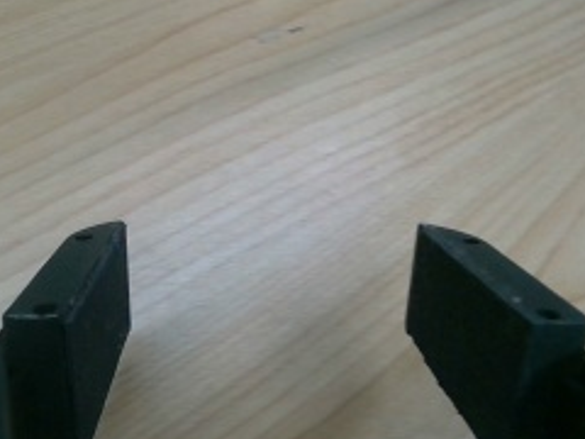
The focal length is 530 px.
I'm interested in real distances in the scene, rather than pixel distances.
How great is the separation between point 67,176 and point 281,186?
0.056 metres

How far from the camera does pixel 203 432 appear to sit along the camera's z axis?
10.6 cm

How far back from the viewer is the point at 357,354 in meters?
0.121

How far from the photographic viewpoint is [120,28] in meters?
0.163

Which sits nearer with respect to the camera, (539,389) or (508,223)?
(539,389)

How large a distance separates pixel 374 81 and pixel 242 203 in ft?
0.207

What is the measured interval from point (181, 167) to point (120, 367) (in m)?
0.055

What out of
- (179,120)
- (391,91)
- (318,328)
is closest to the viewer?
(318,328)

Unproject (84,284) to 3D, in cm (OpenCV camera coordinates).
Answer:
(-3.0, 0.9, 7.2)

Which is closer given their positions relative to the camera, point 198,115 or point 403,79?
point 198,115

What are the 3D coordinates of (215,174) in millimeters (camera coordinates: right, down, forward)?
(-21, -12, 140)

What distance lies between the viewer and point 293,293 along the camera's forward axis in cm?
12.6

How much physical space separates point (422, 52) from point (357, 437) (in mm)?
125

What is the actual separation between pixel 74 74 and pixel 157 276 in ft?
0.232

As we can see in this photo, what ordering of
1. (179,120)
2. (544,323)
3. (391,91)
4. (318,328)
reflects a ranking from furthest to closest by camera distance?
(391,91) → (179,120) → (318,328) → (544,323)

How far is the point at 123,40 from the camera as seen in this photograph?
160 millimetres

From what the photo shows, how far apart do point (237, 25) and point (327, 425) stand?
0.410ft

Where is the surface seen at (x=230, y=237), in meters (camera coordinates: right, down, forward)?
(-0.016, 0.005, 0.130)

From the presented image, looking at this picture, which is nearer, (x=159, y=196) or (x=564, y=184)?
(x=159, y=196)

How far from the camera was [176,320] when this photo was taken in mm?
117

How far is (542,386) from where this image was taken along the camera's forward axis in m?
0.073

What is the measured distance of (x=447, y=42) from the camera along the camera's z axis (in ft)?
0.609

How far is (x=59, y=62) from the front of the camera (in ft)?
0.496
